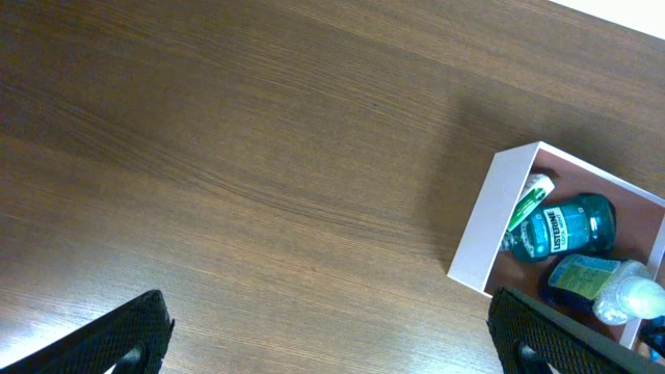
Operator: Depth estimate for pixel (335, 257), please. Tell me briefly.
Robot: In this image, the depth of pixel (335, 257) is roughly 460 mm.
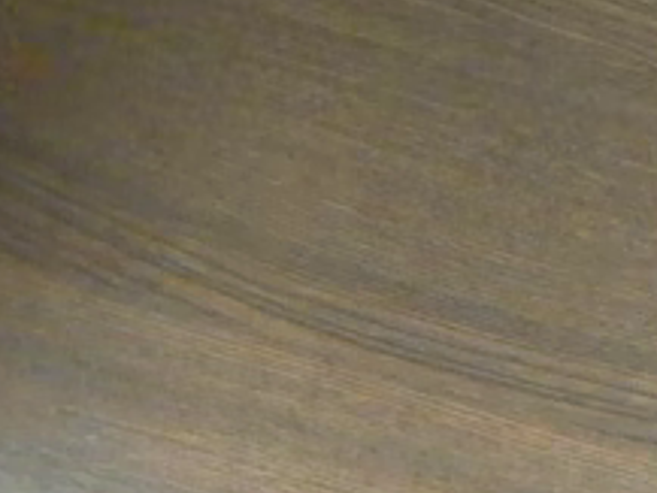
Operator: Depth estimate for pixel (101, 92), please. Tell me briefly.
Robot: In this image, the depth of pixel (101, 92) is roughly 497 mm.
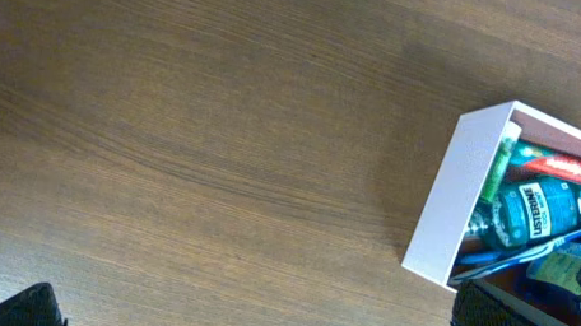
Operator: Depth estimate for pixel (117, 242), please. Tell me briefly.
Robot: In this image, the depth of pixel (117, 242) is roughly 438 mm.
